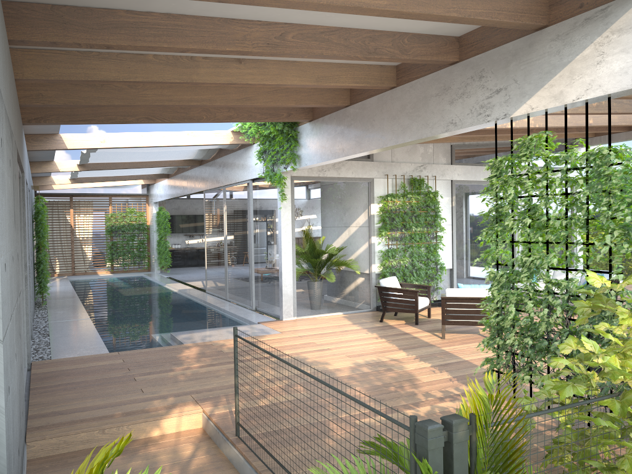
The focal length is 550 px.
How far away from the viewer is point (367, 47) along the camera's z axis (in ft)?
17.0

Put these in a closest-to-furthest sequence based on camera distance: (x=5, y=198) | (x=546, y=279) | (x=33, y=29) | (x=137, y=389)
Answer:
(x=5, y=198), (x=33, y=29), (x=546, y=279), (x=137, y=389)

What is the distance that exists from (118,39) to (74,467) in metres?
3.41

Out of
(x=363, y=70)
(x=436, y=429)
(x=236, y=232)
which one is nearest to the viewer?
(x=436, y=429)

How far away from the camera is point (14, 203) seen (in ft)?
13.1

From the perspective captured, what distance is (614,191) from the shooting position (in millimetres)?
4245

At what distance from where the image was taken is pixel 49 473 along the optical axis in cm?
431

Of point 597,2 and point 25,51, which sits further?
point 25,51

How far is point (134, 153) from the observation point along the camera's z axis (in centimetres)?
1263

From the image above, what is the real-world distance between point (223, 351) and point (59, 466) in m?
3.32

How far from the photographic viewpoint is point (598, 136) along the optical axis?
13.0m

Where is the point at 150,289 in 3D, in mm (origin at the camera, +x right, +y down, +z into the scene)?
(-4892, 1558, 16157)

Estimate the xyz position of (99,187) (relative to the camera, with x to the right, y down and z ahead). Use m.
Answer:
(-8.39, -1.92, 21.18)

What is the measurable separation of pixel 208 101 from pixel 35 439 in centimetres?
416

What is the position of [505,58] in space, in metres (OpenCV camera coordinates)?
(1.77, -1.67, 5.11)

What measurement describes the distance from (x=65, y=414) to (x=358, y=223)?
6.76 metres

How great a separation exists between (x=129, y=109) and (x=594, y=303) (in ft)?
21.3

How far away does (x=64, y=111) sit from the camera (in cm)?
714

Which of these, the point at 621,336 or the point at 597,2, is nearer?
the point at 621,336

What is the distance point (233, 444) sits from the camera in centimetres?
443

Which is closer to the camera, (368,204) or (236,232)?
(368,204)

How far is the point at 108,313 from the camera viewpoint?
38.9 feet

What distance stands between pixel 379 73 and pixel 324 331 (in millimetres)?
4262
